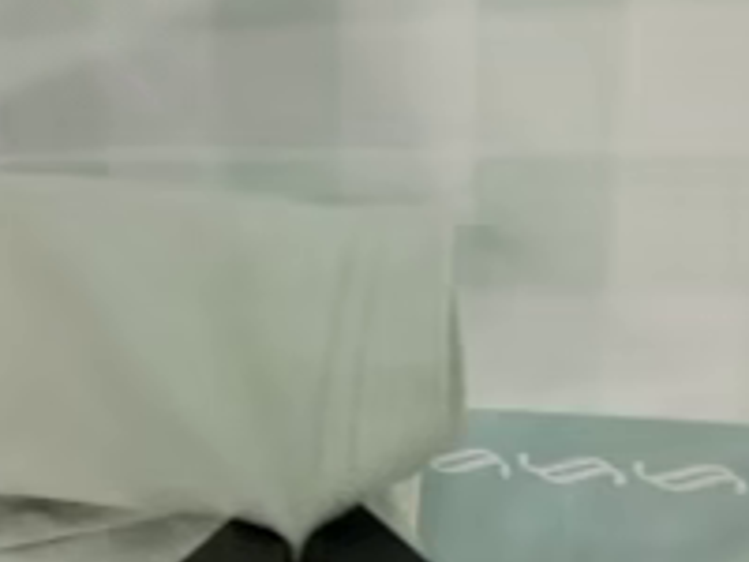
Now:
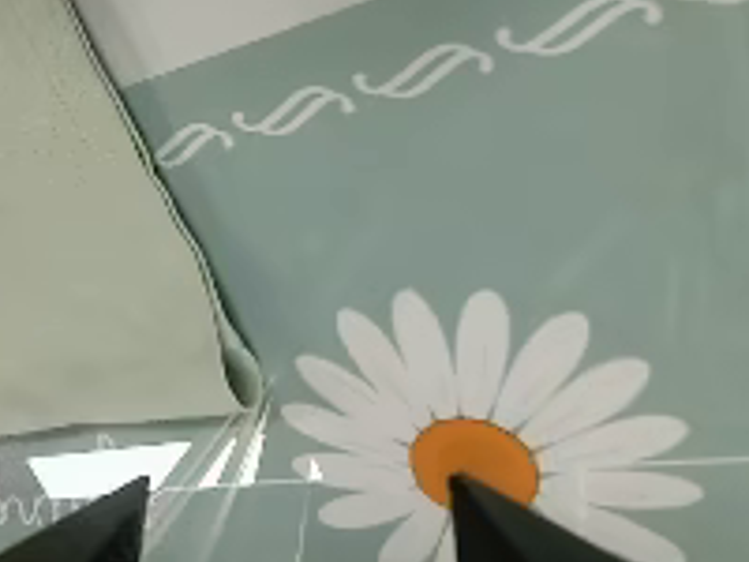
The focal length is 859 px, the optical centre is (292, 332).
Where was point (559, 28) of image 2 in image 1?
out of view
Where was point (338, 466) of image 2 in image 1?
out of view
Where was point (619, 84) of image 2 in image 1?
out of view
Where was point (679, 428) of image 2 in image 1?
out of view
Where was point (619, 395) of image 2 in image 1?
out of view
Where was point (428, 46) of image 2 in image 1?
out of view
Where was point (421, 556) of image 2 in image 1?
out of view
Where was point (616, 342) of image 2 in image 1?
out of view
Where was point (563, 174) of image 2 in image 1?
out of view
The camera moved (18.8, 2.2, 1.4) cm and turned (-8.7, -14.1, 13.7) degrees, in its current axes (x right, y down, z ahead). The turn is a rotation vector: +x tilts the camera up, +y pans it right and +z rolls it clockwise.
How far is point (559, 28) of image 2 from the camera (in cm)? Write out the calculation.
Match in image 1: out of view, so can't triangulate
Depth ≈ 18.8 cm
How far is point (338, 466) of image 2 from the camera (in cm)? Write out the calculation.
Match in image 1: out of view, so can't triangulate
Depth ≈ 28.0 cm
